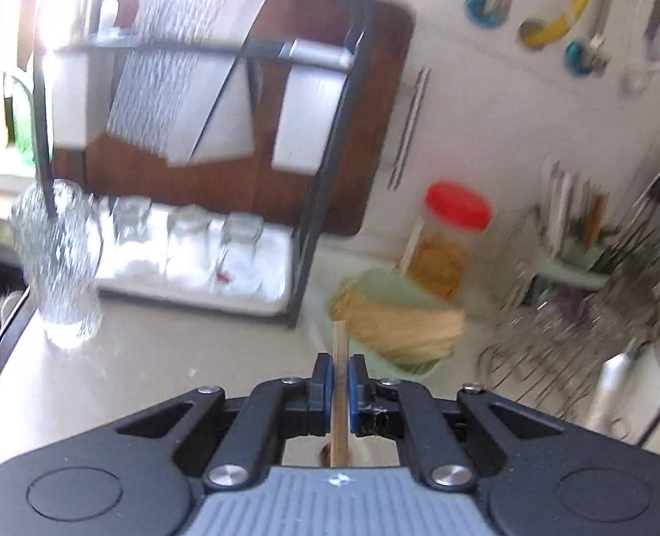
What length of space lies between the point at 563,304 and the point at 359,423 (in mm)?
409

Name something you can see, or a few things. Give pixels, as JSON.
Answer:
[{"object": "wooden chopstick", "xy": [341, 362]}]

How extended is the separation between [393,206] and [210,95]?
327mm

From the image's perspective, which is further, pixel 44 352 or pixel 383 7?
pixel 383 7

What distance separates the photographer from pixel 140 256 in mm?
448

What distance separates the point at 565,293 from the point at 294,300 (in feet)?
1.10

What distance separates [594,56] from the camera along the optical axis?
1.170ft

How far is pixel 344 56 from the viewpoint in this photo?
11.09 inches

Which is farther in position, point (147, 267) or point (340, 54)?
point (147, 267)

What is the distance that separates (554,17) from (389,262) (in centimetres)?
46.2

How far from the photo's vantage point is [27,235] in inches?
10.38

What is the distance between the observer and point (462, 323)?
0.39 meters

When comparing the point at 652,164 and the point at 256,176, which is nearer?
the point at 256,176

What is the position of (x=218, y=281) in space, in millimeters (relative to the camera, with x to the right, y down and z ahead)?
(-137, 16, 451)

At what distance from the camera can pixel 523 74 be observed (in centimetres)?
41.5

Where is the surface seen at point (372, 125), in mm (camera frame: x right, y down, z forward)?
(49, -167, 420)

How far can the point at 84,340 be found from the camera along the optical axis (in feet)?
1.16

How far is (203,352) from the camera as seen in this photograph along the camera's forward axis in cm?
39.2
